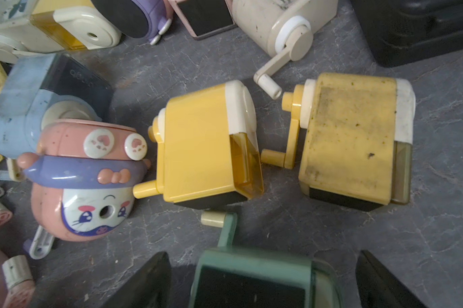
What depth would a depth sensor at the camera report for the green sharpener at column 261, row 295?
about 8.8 cm

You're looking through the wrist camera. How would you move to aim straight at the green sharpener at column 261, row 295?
left: 0.2 cm, down: 0.1 cm

